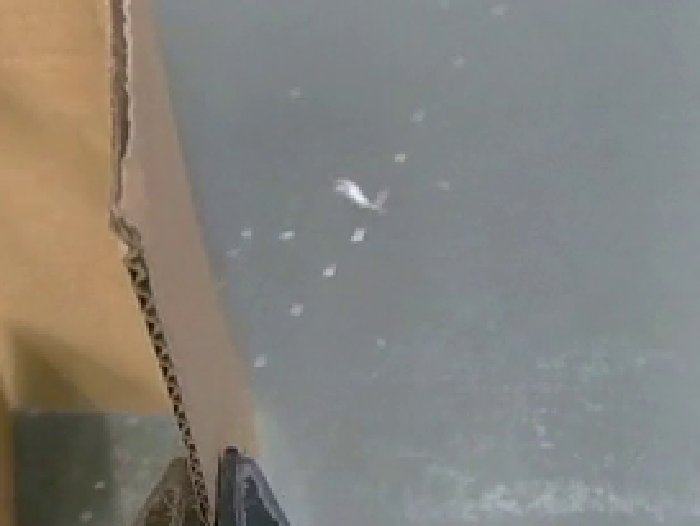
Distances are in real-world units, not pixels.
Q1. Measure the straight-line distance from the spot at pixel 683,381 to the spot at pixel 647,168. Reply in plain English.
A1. The spot at pixel 683,381 and the spot at pixel 647,168 sit about 5.4 centimetres from each other.

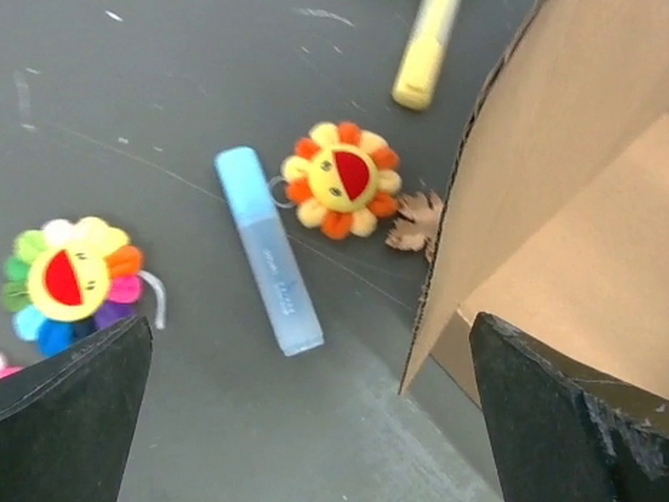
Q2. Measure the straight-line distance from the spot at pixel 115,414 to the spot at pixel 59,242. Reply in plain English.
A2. The spot at pixel 115,414 and the spot at pixel 59,242 sit about 18.2 centimetres from each other.

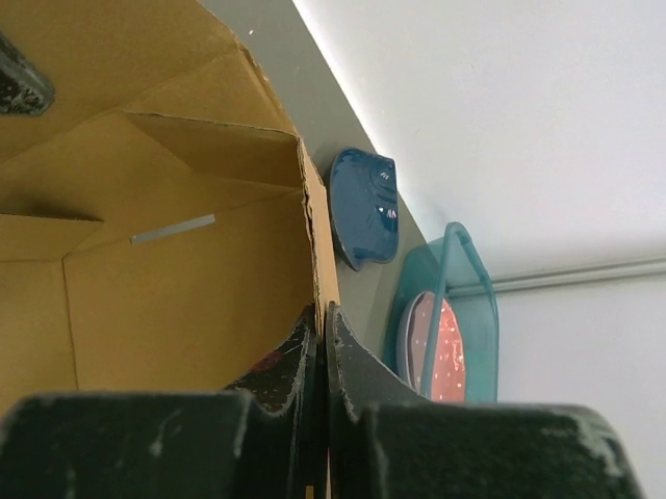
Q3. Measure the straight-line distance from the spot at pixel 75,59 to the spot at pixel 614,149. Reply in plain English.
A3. The spot at pixel 75,59 and the spot at pixel 614,149 sit about 62.7 centimetres from each other.

